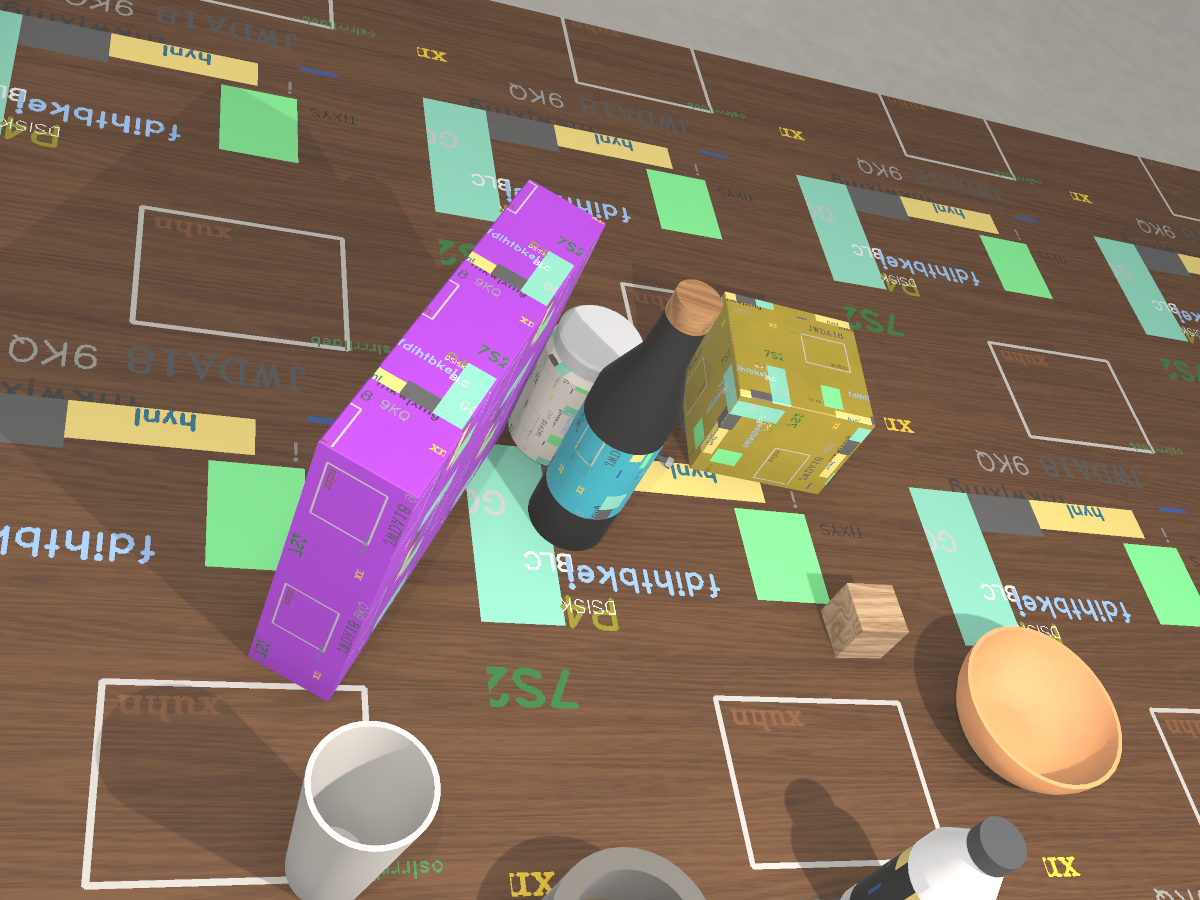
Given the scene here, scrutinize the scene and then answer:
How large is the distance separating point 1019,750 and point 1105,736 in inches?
2.41

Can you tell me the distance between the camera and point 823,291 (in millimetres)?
1193

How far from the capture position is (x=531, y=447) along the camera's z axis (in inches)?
36.29

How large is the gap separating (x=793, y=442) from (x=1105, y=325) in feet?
1.795

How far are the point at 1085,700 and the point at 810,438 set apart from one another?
0.280 metres

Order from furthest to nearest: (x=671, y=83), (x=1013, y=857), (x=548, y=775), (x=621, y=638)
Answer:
(x=671, y=83) → (x=621, y=638) → (x=548, y=775) → (x=1013, y=857)

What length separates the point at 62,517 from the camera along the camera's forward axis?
77.2 centimetres

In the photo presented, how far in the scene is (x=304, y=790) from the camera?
610mm

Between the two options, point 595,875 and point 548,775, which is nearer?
point 595,875

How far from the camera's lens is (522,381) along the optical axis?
2.779 ft

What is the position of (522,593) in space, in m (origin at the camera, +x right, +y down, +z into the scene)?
(-0.053, 0.097, 0.861)

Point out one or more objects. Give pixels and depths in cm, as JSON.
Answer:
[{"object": "box", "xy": [417, 439], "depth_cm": 62.7}, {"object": "bottle", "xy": [948, 865], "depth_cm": 71.5}]

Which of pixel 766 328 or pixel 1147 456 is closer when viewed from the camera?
pixel 766 328

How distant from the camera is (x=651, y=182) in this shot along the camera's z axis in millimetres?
1199

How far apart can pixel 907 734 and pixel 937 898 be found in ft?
0.650

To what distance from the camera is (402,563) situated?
72.6 cm

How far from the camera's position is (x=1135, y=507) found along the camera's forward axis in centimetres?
116.6

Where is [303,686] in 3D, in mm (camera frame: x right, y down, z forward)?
(-177, 141, 760)
